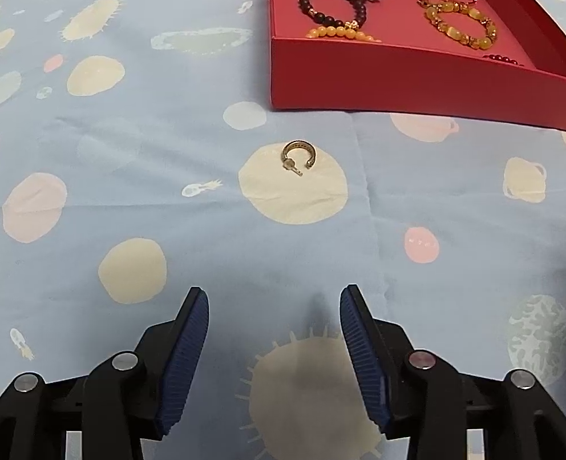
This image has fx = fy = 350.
Question: distance from camera to point (x=403, y=376)?
[1] 12.6 centimetres [2] 7.9 centimetres
Answer: 2

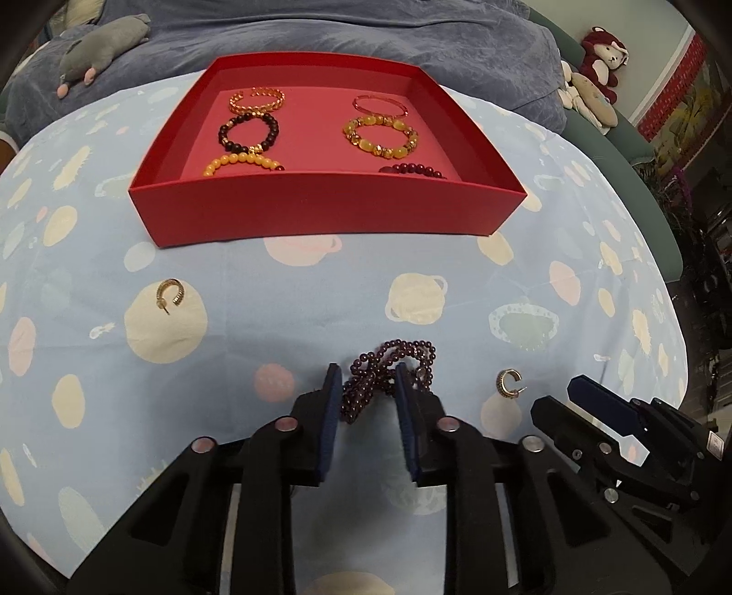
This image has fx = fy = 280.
Question: distance from camera to point (x=165, y=427)?
[1] 45.7 centimetres [2] 4.7 centimetres [3] 21.4 centimetres [4] 10.0 centimetres
Answer: 4

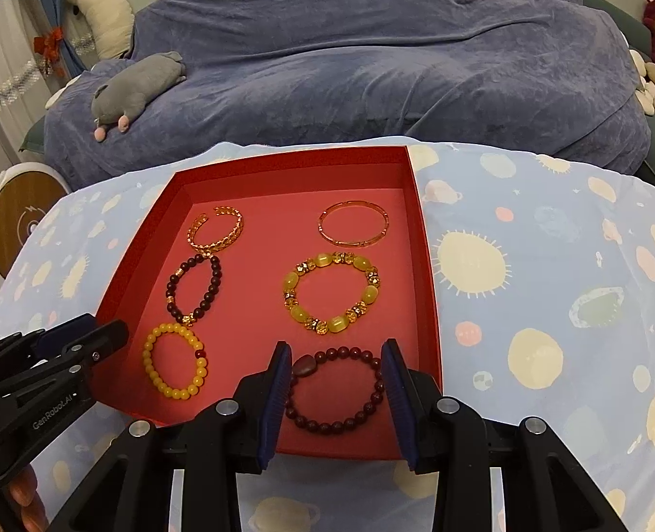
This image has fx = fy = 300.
Question: distance from camera to point (x=329, y=461)?
[1] 15.0 centimetres [2] 4.7 centimetres [3] 10.2 centimetres [4] 6.9 centimetres
Answer: 1

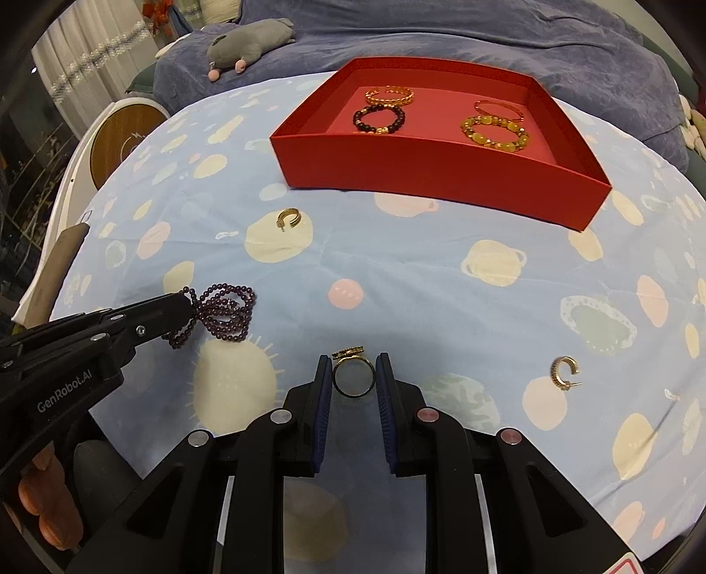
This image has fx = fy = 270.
Question: distance from camera to point (x=416, y=141)?
[1] 14.0 centimetres [2] 7.4 centimetres
Answer: 1

